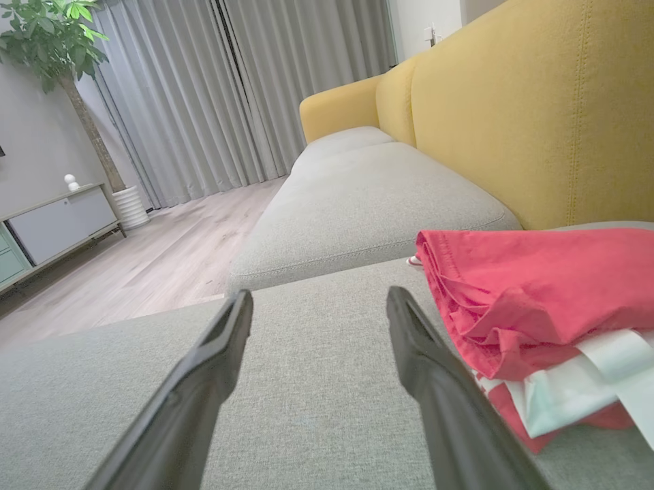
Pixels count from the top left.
The camera's distance to the spot at (191, 263) is greater than its distance to the spot at (506, 298) by 161 centimetres.
The spot at (36, 98) sits 268 centimetres from the camera.
Looking through the camera, the spot at (281, 108) is about 352 centimetres away.
The spot at (192, 157) appears at a camera distance of 371 centimetres.
The 3D distance between the spot at (283, 98) and the spot at (191, 263) comes to 234 centimetres.
Comparing how far the spot at (283, 98) and the spot at (274, 446) are from the camera, the nearer is the spot at (274, 446).
